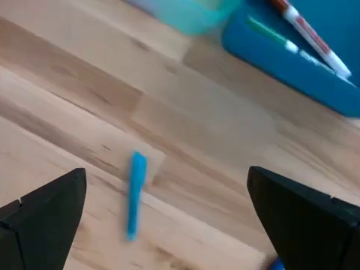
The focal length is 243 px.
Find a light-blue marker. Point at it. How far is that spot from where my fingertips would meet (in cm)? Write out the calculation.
Where the fingertips would meet: pixel (171, 175), depth ≈ 10.9 cm
Light-blue marker: pixel (135, 192), depth ≈ 24.5 cm
Ahead = object depth − fingertip depth = 24.5 − 10.9 = 13.6 cm
Right of the fingertips ≈ -2.3 cm
Down from the fingertips ≈ 4.0 cm
Straight-line distance = √(ahead² + right² + down²) = √(13.6² + (-2.3)² + 4.0²) = 14.4 cm
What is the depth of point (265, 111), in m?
0.247
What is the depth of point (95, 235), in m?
0.246
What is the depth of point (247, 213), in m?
0.249
